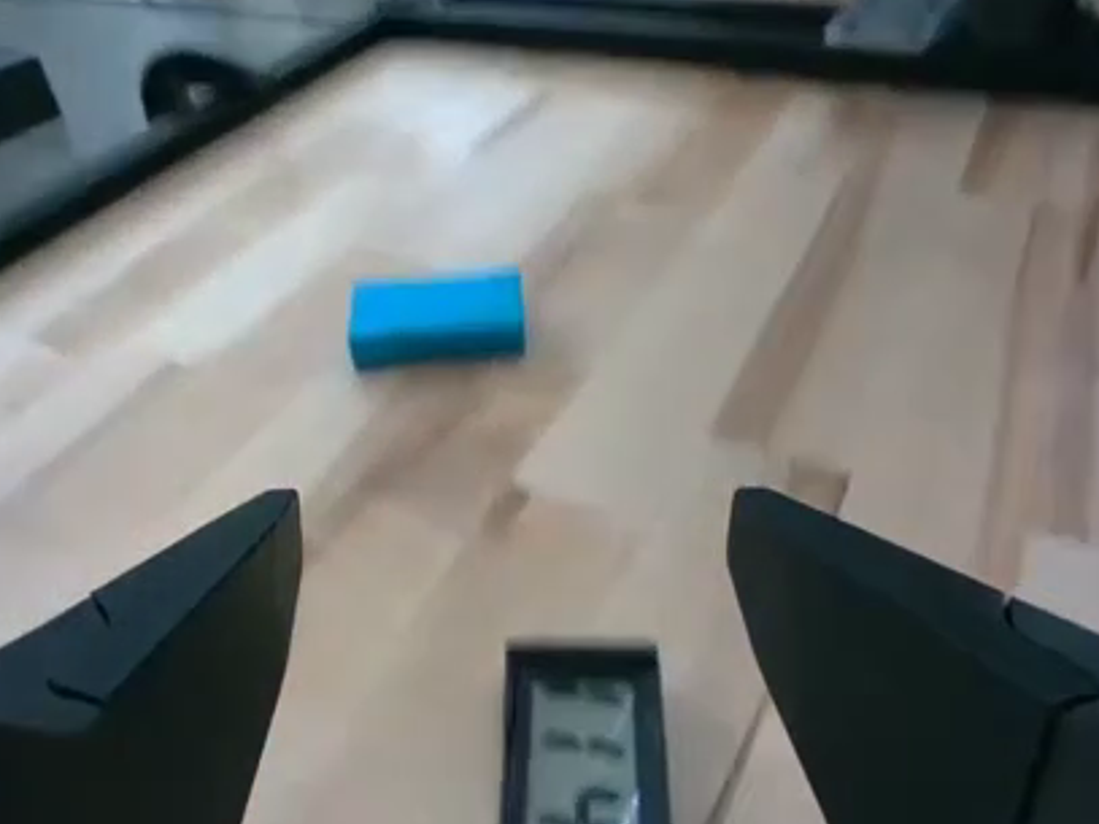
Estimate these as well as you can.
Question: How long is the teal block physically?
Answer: 62 mm

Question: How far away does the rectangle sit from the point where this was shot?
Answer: 189 mm

